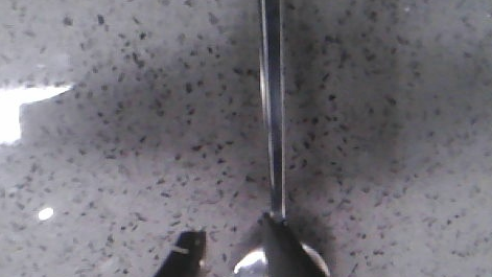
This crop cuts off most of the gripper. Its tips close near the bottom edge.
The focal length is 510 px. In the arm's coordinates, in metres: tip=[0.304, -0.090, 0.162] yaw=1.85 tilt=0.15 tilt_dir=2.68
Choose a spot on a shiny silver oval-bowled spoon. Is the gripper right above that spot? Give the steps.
Shiny silver oval-bowled spoon: pixel (270, 76)
Going straight down, the gripper lands at: (223, 188)
Offset right in the picture ≈ 0.015 m
Offset up in the picture ≈ 0.035 m
Picture right, in the arm's axes = (cos(yaw), sin(yaw)) = (cos(1.85), sin(1.85)) = (-0.276, 0.961)
Picture up, in the arm's axes = (-sin(yaw), cos(yaw)) = (-0.961, -0.276)
Move = offset right * picture right + offset up * picture up = 0.015 * (-0.276, 0.961) + 0.035 * (-0.961, -0.276) = (-0.038, 0.005) m
Goal = tip + move = (0.304, -0.090) + (-0.038, 0.005) = (0.266, -0.085) m
Distance to move = sqrt((-0.038)^2 + 0.005^2) = 0.038 m
Lined up (within 0.02 m)? 0.038 >= 0.02, so no
